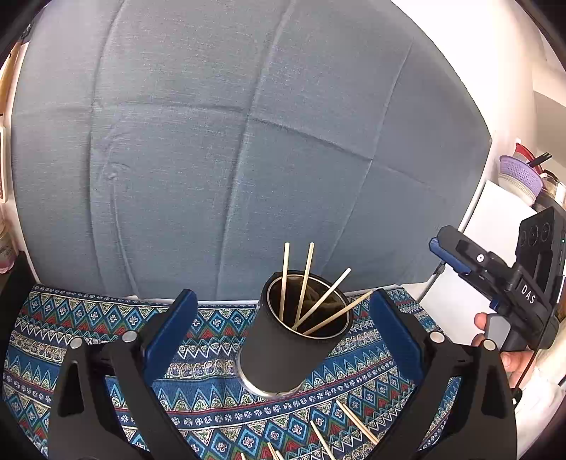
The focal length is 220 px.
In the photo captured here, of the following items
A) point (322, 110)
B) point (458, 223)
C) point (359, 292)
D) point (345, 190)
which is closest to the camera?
point (322, 110)

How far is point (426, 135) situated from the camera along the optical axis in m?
0.333

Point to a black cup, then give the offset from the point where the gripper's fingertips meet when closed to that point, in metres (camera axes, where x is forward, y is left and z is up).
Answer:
[293,340], offset (0.056, -0.011, -0.068)

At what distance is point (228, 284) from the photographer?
361mm

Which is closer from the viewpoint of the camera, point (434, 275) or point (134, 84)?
point (134, 84)

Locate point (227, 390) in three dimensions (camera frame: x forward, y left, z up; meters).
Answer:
(0.240, 0.077, -0.226)

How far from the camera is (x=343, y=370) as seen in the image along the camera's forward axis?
0.323 meters

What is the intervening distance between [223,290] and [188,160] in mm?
232

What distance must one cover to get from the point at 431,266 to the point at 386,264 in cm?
31.3

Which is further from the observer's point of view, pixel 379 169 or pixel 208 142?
pixel 379 169

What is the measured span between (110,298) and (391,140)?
1.836 ft

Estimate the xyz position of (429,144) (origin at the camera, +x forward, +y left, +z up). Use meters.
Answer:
(0.348, -0.305, 0.178)

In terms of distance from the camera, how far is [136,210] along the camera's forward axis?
237 mm

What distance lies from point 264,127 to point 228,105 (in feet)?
0.170

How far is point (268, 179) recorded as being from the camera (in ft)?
0.916

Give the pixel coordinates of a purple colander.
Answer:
[520, 176]

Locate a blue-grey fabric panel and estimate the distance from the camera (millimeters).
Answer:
(247,142), 243 millimeters

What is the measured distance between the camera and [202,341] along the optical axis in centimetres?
29.9

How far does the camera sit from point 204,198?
0.263m

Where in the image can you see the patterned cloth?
(88,318)

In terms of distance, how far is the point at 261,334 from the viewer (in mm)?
212
